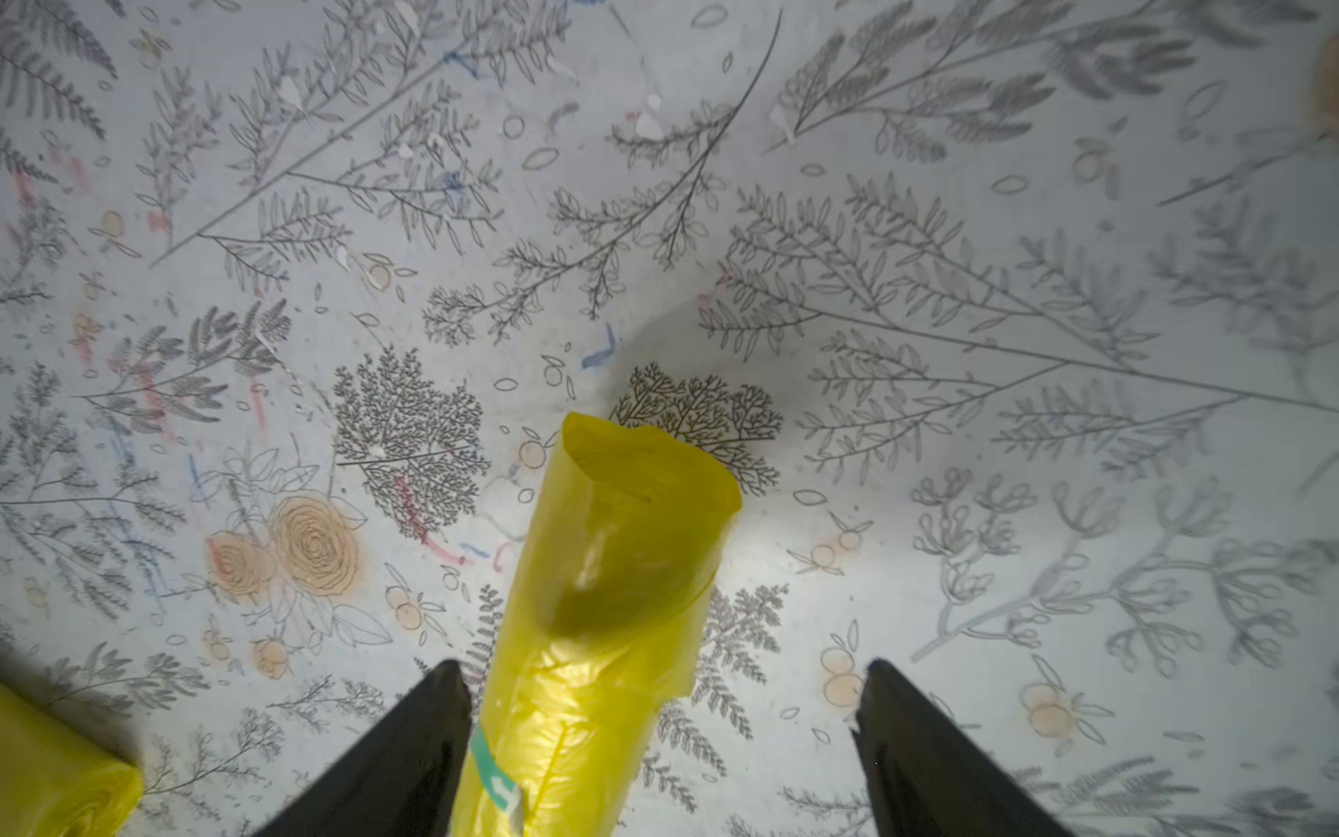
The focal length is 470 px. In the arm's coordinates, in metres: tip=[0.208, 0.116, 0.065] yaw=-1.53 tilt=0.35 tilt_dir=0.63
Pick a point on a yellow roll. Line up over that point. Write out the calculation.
Yellow roll: at (616, 579)
Where the gripper would land: (679, 637)
Error right in the picture ~ -0.012 m
Error up in the picture ~ 0.017 m
Picture right, in the arm's axes = (cos(yaw), sin(yaw)) = (cos(-1.53), sin(-1.53)) = (0.041, -0.999)
Picture up, in the arm's axes = (-sin(yaw), cos(yaw)) = (0.999, 0.041)
Move = error right * picture right + error up * picture up = -0.012 * (0.041, -0.999) + 0.017 * (0.999, 0.041) = (0.016, 0.013) m
Goal = tip + move = (0.208, 0.116) + (0.016, 0.013) = (0.224, 0.129) m
Distance to move = sqrt(0.016**2 + 0.013**2) = 0.021 m
Lined up before the move (within 0.02 m)? 0.021 >= 0.02, so no
